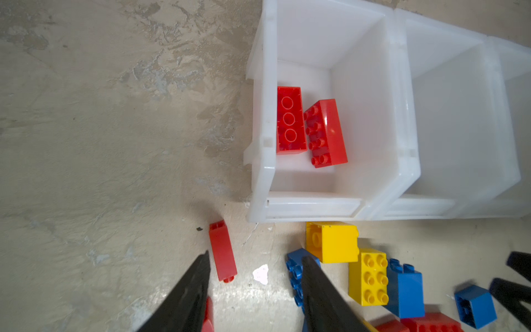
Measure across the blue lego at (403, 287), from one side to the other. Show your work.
True span ≈ 3.5 cm
Edge pixels: (387, 289), (422, 286)
Span in the image = √((422 - 387)² + (289 - 286)²) = 35 px
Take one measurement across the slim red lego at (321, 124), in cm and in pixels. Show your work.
True span ≈ 6.2 cm
Edge pixels: (317, 102), (330, 165)
Span in the image = √((330 - 317)² + (165 - 102)²) = 64 px
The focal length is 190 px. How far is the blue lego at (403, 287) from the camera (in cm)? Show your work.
Depth = focal length · true span / span in the image = 190 · 3.5 / 35 = 19.0 cm
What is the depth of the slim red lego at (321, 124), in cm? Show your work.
Depth = focal length · true span / span in the image = 190 · 6.2 / 64 = 18.4 cm
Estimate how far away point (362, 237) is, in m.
0.220
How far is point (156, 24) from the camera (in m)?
0.198
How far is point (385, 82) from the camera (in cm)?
16.0
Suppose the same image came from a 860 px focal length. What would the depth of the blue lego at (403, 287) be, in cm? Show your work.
Depth = focal length · true span / span in the image = 860 · 3.5 / 35 = 86.0 cm
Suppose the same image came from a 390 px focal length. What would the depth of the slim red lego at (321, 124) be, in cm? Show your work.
Depth = focal length · true span / span in the image = 390 · 6.2 / 64 = 37.8 cm
